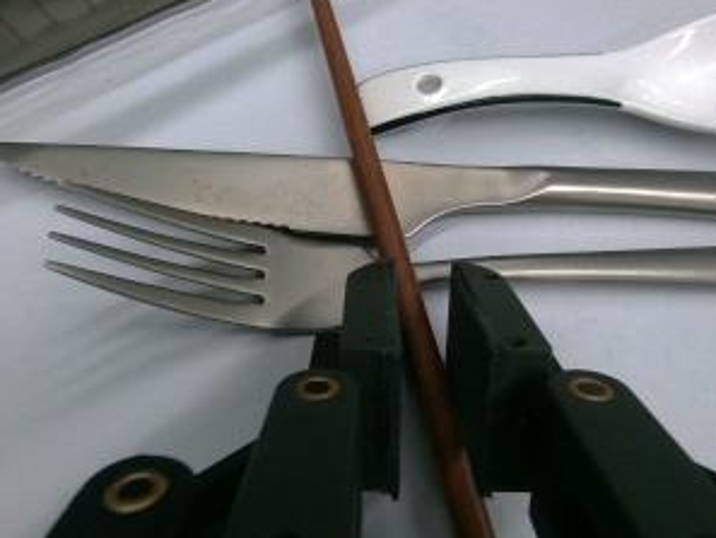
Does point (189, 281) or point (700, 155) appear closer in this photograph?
point (189, 281)

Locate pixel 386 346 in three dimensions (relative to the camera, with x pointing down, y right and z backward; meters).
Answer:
(0.010, 0.004, -0.071)

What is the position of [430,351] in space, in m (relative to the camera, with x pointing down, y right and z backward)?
(0.015, 0.013, -0.094)

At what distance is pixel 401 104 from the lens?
0.130m

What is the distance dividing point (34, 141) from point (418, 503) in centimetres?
12.1

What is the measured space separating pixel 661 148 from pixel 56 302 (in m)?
0.155

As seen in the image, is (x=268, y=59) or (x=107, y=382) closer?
(x=107, y=382)

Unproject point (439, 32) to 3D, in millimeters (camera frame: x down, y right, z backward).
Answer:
(-70, 24, -154)

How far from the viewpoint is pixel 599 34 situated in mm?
157

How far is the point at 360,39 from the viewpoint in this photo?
0.494ft

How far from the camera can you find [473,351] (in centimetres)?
7.9

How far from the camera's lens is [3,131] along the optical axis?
0.426 ft

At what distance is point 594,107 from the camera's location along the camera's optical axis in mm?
145

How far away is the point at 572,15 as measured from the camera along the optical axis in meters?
0.160

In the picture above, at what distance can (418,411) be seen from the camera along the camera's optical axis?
9.3 cm

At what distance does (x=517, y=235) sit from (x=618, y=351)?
35 mm

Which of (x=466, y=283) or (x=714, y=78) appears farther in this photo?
(x=714, y=78)

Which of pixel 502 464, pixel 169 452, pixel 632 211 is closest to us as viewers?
pixel 502 464

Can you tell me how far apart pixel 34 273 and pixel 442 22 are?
0.417 feet

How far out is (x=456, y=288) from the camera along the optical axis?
0.090 m

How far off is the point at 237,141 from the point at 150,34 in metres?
0.044

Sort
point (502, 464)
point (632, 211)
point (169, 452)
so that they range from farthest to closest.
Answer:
point (632, 211), point (169, 452), point (502, 464)

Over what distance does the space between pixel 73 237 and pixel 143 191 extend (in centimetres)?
1.9
